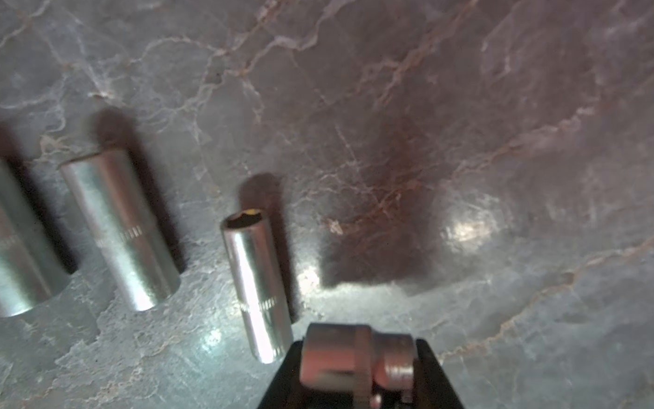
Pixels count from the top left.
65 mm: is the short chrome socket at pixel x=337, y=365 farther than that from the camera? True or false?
true
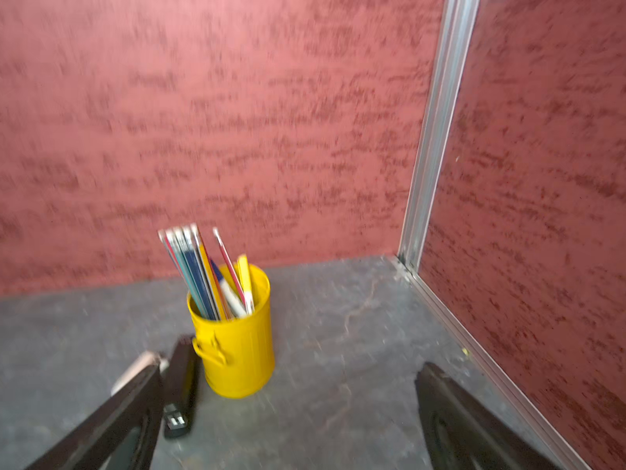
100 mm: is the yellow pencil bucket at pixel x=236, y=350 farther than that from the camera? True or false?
true
